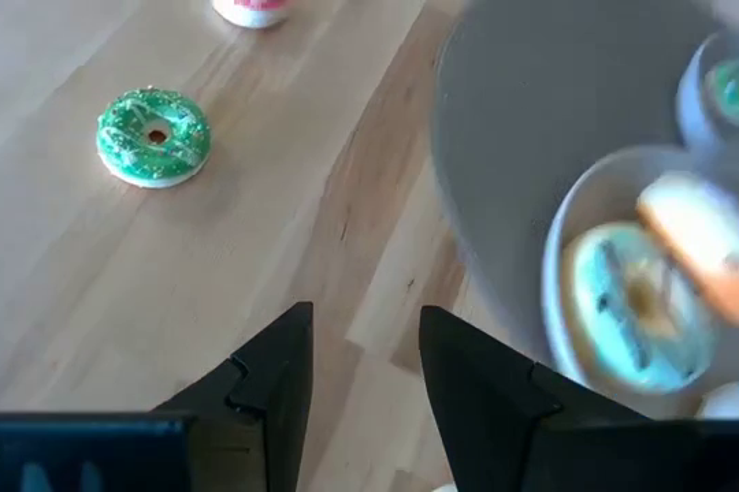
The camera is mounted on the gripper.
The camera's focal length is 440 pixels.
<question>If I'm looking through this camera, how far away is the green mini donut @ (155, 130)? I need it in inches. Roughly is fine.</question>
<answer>about 8 inches</answer>
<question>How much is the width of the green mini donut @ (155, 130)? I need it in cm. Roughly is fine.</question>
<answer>about 5 centimeters</answer>
